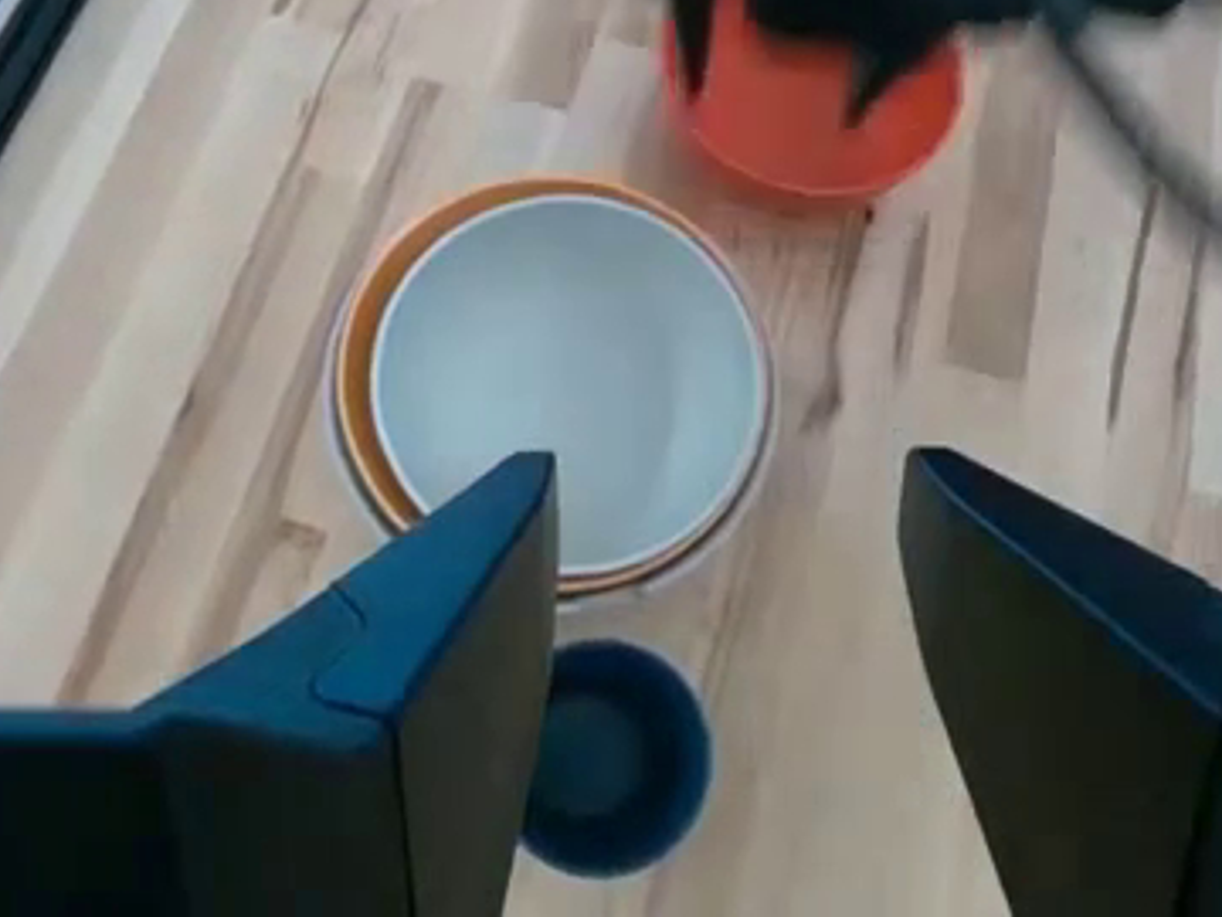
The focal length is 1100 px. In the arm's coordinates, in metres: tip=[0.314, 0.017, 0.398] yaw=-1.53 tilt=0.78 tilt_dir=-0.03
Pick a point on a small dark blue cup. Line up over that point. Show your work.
Small dark blue cup: pixel (629, 752)
Where the gripper would land: (578, 731)
Error right in the image ≈ 0.018 m
Error up in the image ≈ -0.008 m
Image right, in the arm's axes = (cos(yaw), sin(yaw)) = (cos(-1.53), sin(-1.53)) = (0.041, -0.999)
Image up, in the arm's axes = (-sin(yaw), cos(yaw)) = (0.999, 0.041)
Move = error right × image right + error up × image up = 0.018 × (0.041, -0.999) + (-0.008) × (0.999, 0.041) = (-0.007, -0.018) m
Goal = tip + move = (0.314, 0.017) + (-0.007, -0.018) = (0.307, -0.001) m
Distance to move = √((-0.007)² + (-0.018)²) = 0.019 m
Lined up before moving (within 0.02 m)? 0.019 < 0.02, so yes
